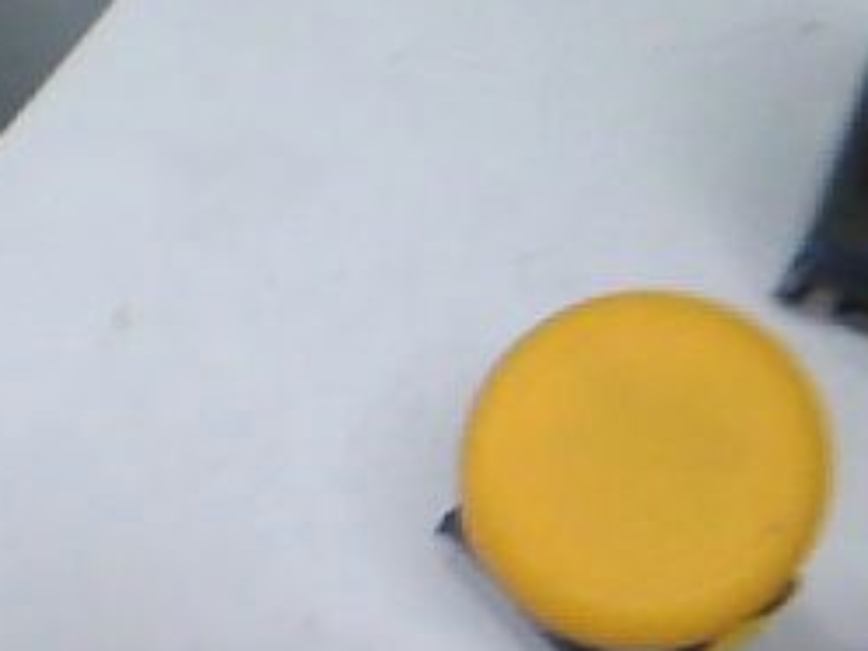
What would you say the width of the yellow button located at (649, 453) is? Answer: About 0.037 meters.
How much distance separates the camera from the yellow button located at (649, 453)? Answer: About 0.177 meters.
